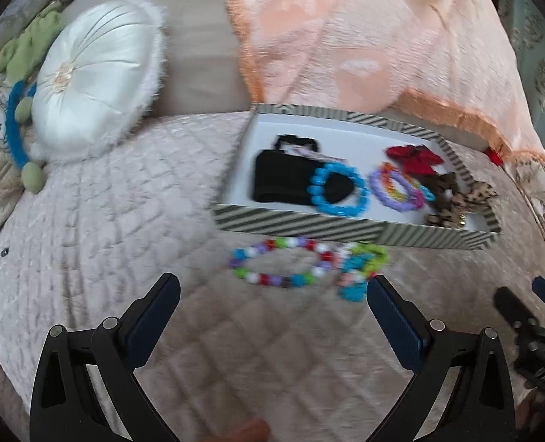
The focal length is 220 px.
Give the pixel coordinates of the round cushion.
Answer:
(90,77)

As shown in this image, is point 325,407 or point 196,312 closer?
point 325,407

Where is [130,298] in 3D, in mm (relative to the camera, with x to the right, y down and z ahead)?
(-124, 68, 160)

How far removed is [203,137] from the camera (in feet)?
1.096

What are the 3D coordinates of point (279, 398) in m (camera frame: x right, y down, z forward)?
(0.005, 0.117, 0.114)

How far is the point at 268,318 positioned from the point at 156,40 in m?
0.465

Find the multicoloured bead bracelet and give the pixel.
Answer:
(280,266)

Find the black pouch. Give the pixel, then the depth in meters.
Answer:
(283,182), 0.211 meters

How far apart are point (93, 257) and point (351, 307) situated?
0.257 m

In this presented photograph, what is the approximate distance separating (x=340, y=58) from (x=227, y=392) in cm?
47.6

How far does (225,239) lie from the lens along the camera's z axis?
20.3 centimetres

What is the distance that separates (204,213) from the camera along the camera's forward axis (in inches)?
8.89

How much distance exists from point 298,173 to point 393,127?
0.235m

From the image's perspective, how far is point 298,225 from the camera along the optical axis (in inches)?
7.33

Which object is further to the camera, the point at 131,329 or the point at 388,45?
the point at 388,45

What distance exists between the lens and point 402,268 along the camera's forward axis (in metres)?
0.181

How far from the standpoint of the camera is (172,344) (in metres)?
0.137

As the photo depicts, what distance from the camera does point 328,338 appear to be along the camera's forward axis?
14.4 cm

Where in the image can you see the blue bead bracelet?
(340, 190)

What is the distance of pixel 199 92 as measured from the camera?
41.1 cm

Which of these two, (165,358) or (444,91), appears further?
(444,91)
